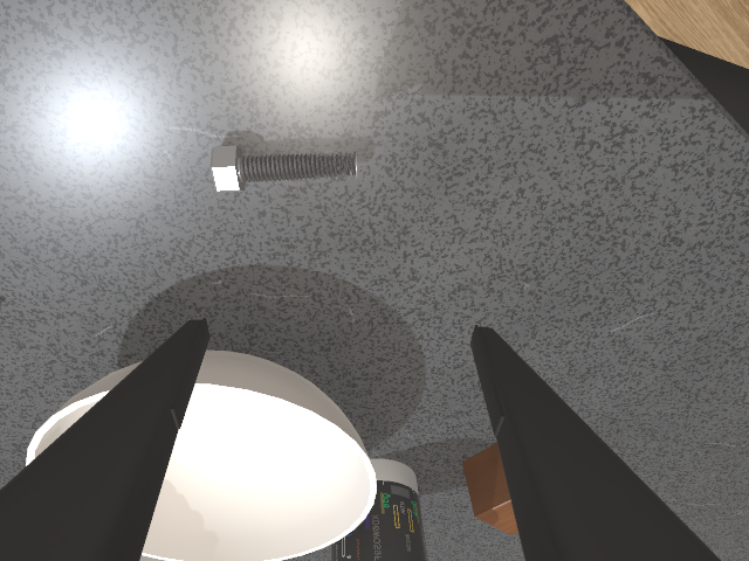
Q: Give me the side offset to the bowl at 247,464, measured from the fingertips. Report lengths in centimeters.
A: left: 6.1 centimeters
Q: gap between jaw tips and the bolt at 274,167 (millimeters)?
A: 82 millimeters
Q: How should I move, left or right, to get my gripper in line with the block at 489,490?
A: right
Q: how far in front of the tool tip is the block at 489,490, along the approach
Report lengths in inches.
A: 2.4 inches
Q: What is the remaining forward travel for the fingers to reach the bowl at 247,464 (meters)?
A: 0.074 meters
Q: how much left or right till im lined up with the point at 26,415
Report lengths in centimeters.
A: left: 18.2 centimeters
